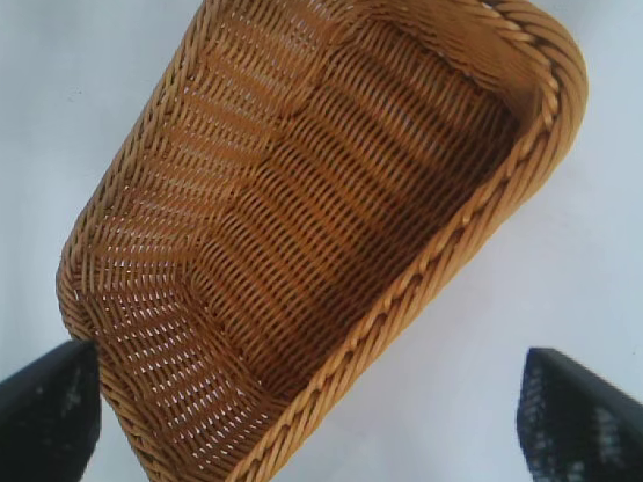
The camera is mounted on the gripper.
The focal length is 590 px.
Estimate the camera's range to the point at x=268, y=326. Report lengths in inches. Roughly 14.5 in.
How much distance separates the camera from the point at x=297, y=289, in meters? Depth: 0.359 m.
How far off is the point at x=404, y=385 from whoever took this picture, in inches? The point at x=404, y=385 sits about 12.9 in away.
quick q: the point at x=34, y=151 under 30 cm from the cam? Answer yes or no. no
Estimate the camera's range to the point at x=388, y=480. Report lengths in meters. It's 0.331 m away.
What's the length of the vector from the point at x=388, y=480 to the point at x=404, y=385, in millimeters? That's roughly 53 mm.
